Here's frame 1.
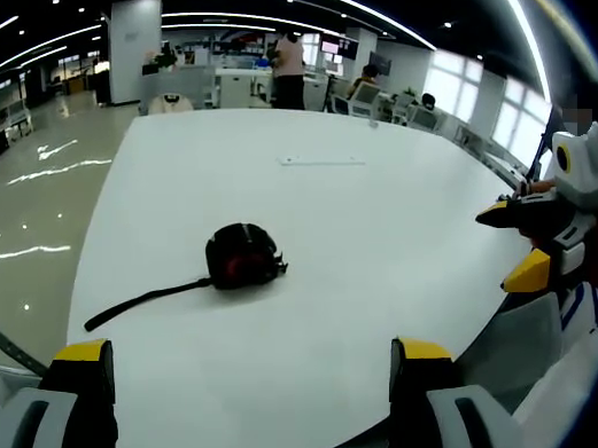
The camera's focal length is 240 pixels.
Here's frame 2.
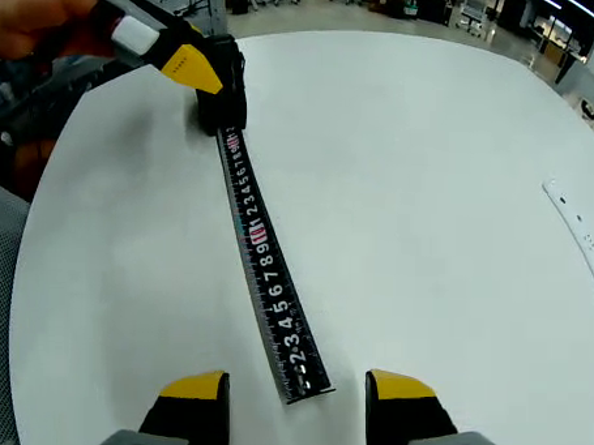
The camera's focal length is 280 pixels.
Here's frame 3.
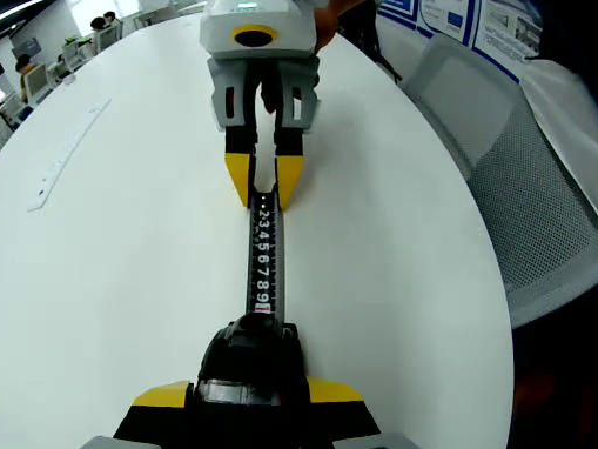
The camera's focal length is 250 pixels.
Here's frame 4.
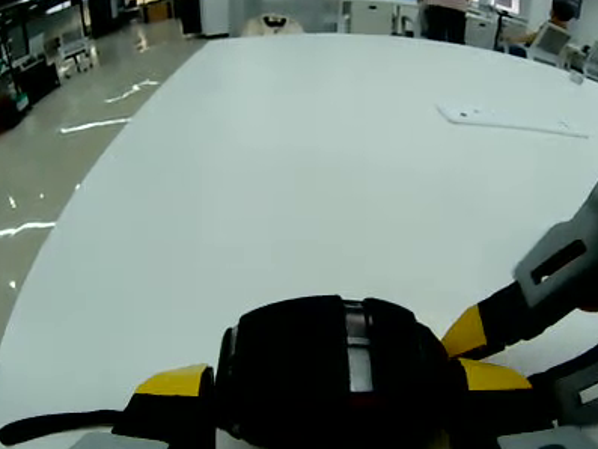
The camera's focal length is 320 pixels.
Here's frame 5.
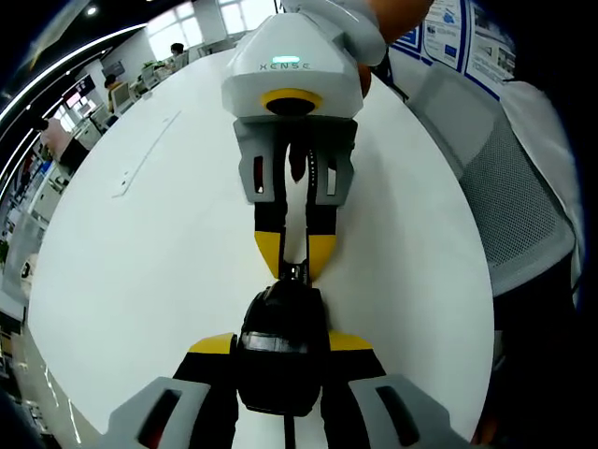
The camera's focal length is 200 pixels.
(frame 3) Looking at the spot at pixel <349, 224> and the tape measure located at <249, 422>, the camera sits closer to the tape measure located at <249, 422>.
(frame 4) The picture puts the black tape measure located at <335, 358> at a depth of eight centimetres.
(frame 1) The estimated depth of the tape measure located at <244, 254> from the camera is twenty-seven centimetres.
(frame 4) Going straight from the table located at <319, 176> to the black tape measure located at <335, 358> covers twenty-two centimetres.
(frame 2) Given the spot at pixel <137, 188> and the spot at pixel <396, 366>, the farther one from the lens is the spot at pixel <137, 188>.
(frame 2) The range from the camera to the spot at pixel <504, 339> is fourteen centimetres.
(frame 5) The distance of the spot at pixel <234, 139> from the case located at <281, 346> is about thirty-two centimetres.
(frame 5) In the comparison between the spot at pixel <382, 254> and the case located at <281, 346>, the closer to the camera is the case located at <281, 346>.
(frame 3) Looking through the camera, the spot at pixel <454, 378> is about fifteen centimetres away.
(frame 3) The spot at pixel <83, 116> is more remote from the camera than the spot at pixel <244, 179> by fifteen centimetres.
